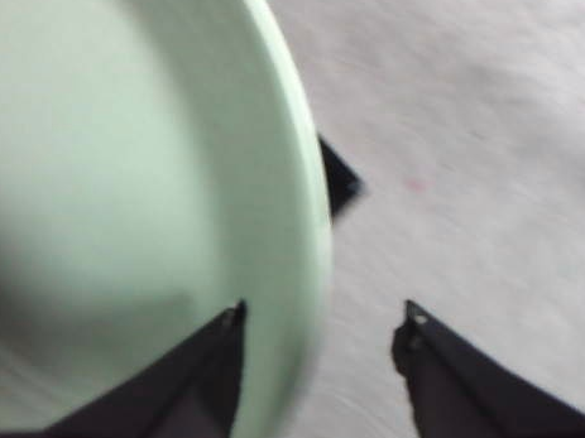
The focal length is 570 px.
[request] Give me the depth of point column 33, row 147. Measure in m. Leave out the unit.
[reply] 0.171
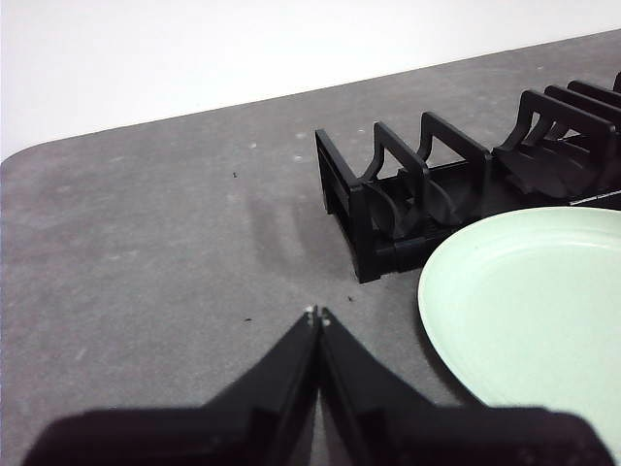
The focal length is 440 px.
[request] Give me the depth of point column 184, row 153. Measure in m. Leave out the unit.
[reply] 0.584
